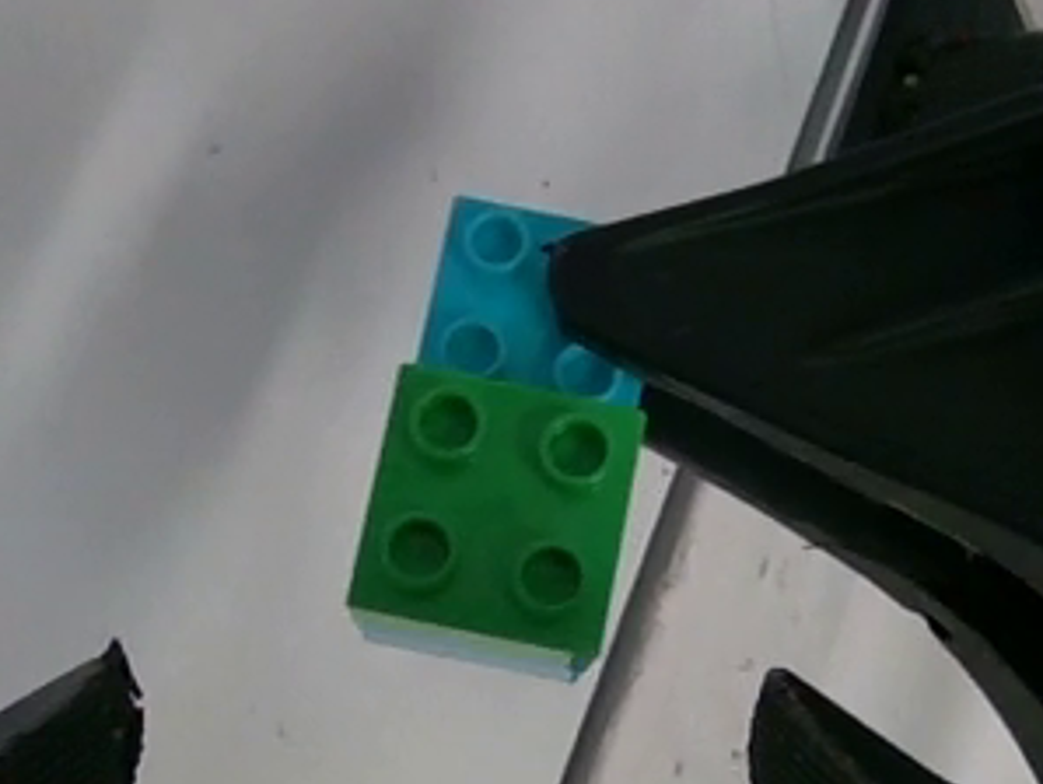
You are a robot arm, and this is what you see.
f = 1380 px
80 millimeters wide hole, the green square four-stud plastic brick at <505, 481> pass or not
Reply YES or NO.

YES

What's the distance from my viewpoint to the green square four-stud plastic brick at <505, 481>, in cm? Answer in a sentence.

Along the camera's viewing axis, the green square four-stud plastic brick at <505, 481> is 17 centimeters out.

